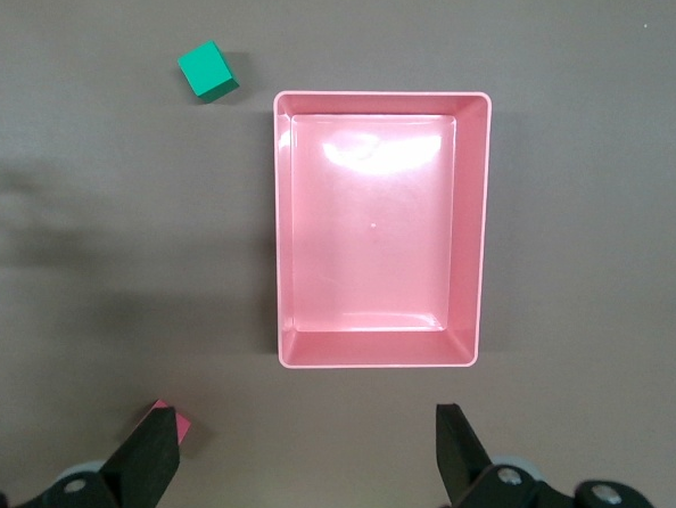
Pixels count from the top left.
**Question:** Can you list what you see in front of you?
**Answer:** I see a pink bin, a green block, a pink object partly hidden behind my left finger, and my two black gripper fingers on a grey surface.

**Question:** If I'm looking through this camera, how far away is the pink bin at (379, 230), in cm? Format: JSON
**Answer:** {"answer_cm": 60.4}

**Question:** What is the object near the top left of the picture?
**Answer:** It's a small green cube.

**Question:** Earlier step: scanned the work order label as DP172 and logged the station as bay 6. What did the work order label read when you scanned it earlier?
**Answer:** The work order label read DP172.

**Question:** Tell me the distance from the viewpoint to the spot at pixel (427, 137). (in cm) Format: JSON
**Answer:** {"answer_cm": 58.2}

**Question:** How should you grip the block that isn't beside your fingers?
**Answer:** I should close my fingers on two opposite flat sides, turning my gripper to match its angle.

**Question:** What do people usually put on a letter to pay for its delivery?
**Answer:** A postage stamp

